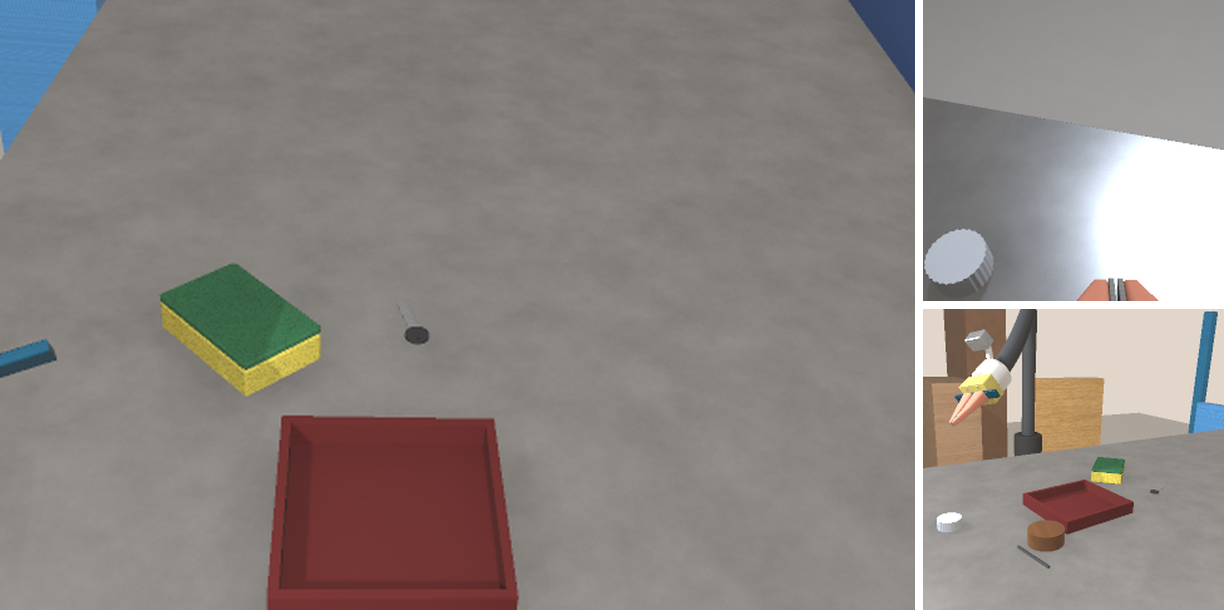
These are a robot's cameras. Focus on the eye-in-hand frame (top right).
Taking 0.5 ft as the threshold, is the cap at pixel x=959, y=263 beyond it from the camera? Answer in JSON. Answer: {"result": true}
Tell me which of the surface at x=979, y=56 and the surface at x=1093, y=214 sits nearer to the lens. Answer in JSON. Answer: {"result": "surface at x=1093, y=214"}
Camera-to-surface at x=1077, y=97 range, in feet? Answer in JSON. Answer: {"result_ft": 5.3}
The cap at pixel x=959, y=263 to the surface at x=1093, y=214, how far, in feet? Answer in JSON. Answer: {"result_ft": 0.3}
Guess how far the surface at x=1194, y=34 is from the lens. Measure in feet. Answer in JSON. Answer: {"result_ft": 5.7}
